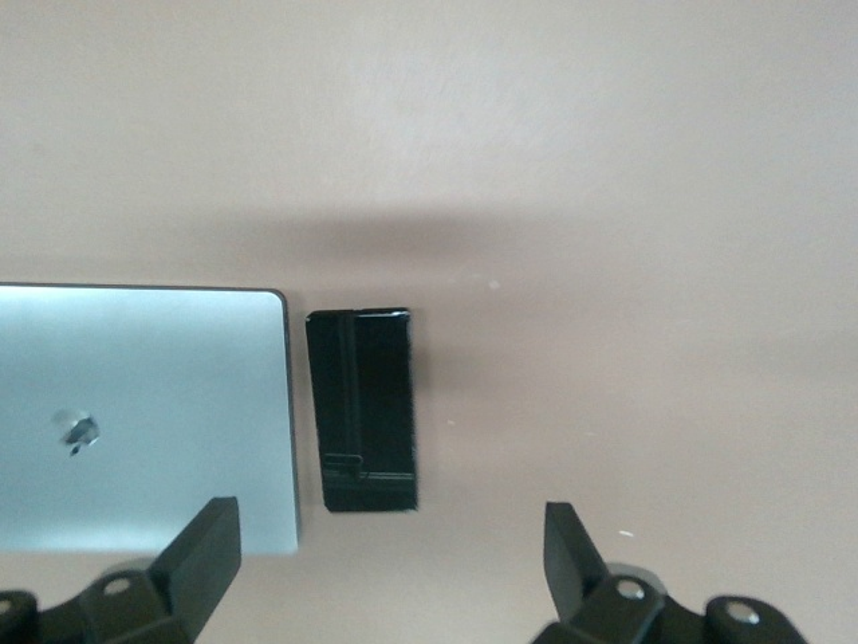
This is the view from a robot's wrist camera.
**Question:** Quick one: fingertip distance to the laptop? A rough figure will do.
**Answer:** 28 cm

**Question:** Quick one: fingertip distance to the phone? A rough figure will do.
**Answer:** 21 cm

